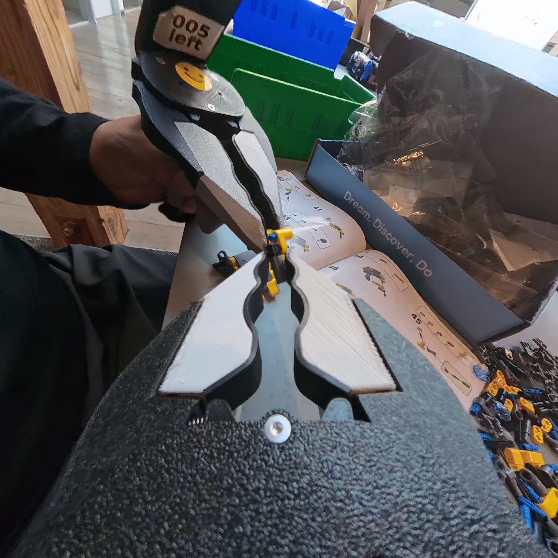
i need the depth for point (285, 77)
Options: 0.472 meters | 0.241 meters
0.472 meters
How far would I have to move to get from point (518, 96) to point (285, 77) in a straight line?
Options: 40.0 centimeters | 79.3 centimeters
40.0 centimeters
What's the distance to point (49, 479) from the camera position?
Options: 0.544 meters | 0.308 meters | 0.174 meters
0.174 meters
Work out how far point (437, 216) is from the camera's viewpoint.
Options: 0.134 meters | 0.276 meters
0.276 meters
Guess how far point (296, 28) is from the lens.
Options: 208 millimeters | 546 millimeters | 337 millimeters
546 millimeters
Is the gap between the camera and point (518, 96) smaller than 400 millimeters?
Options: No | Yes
Yes
